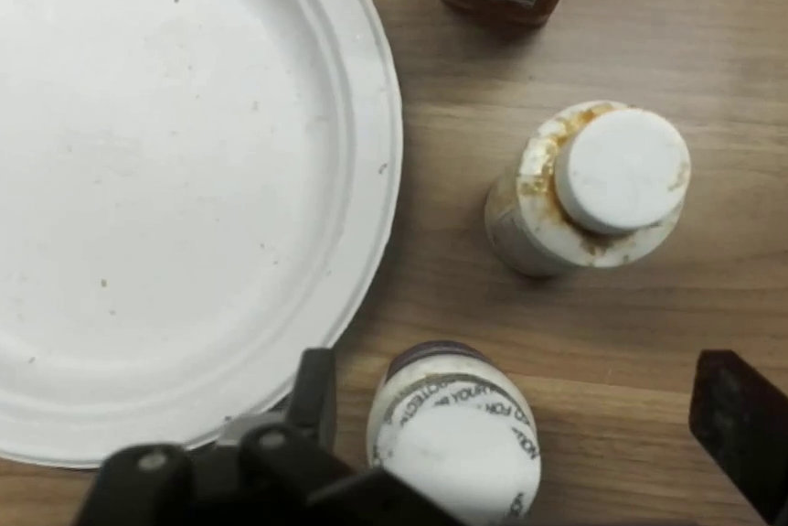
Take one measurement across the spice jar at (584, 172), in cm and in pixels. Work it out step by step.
Real span ≈ 4.0 cm
Endpoints: (575, 105), (598, 267)
Span in pixels = √((598 - 575)² + (267 - 105)²) = 164 px
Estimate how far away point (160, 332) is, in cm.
24.1
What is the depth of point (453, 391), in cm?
15.6
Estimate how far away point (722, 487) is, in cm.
23.8
